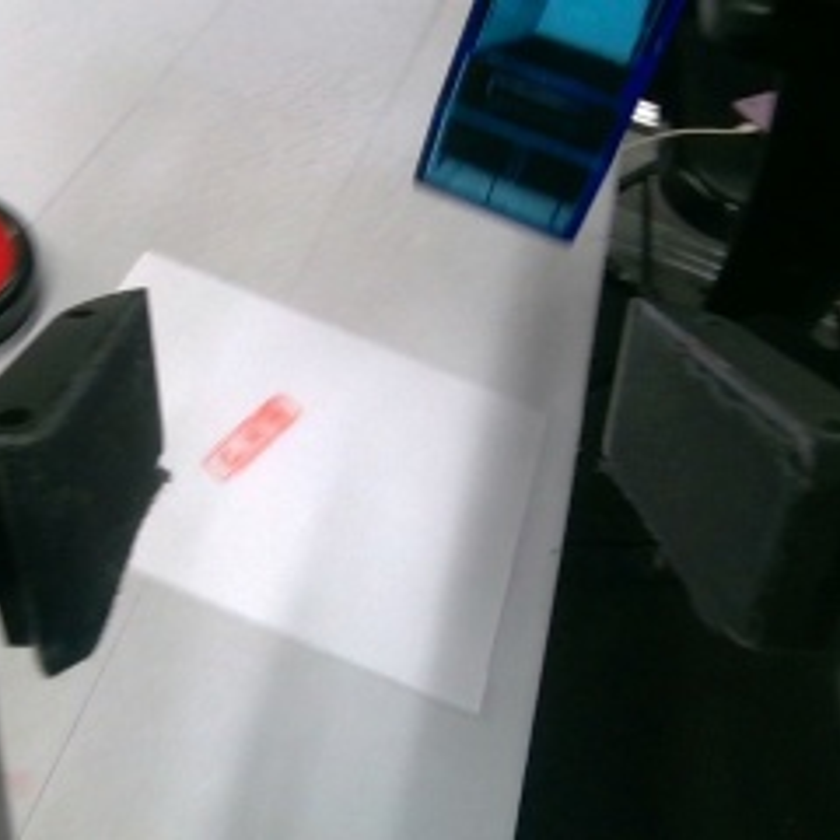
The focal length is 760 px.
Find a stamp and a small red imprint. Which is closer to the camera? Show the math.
Stamp: pixel (547, 92), depth ~ 12.0 cm
Small red imprint: pixel (253, 435), depth ~ 23.0 cm
Depths: 12.0 < 23.0
Answer: stamp
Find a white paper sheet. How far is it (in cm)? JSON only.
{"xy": [365, 502], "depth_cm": 22.5}
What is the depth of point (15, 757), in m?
0.171
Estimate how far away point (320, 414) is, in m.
0.239
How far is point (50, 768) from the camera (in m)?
0.171
